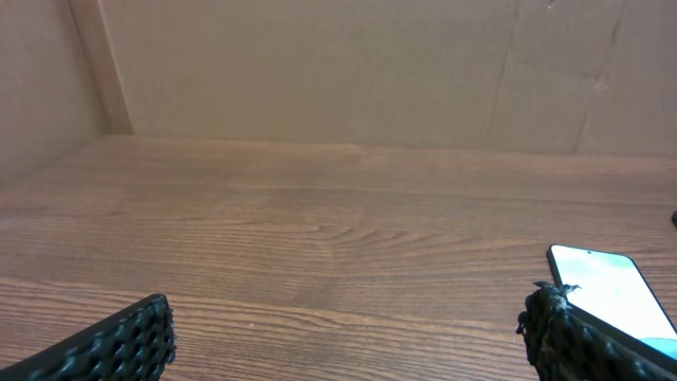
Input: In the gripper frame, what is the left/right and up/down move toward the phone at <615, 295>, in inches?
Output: Right by 9.6 in; down by 5.6 in.
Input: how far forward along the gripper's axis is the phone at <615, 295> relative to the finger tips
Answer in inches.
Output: 6.2 in.
